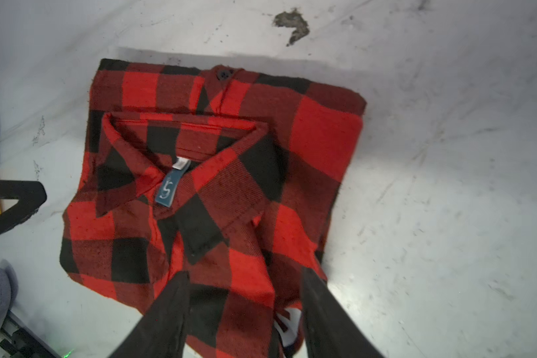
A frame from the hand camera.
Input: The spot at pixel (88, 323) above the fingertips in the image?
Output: No
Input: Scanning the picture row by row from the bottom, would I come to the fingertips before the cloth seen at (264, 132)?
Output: Yes
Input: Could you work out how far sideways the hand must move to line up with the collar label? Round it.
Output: Left by 2 in
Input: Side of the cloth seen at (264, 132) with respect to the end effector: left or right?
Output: Right
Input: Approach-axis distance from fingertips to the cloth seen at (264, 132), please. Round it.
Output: 3 in
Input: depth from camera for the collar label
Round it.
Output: 7 in
